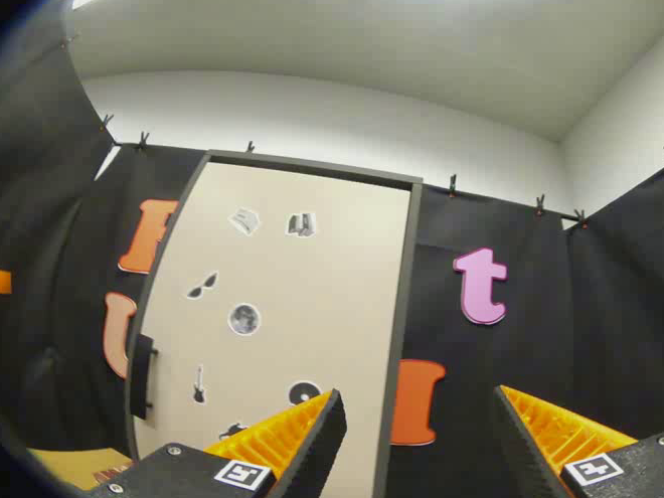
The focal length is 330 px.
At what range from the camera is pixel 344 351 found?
1.364ft

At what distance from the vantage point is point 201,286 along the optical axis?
485 millimetres

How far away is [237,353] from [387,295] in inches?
9.41

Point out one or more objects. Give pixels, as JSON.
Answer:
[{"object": "dark handle", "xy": [142, 375]}]

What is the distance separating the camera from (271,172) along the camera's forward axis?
57.6 cm

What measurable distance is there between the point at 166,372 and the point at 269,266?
0.872 feet

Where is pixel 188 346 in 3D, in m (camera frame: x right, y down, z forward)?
(-0.230, 0.165, 0.444)

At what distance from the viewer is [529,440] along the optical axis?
7.7cm

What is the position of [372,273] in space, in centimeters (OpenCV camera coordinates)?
(5.9, 4.0, 46.6)

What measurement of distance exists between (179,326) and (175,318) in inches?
0.65

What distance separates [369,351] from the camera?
41.1 centimetres

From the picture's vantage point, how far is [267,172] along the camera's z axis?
57.5 cm

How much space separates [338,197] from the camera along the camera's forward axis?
0.54 metres

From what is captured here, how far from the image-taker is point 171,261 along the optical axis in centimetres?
49.9

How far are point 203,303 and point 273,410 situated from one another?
20.7 cm
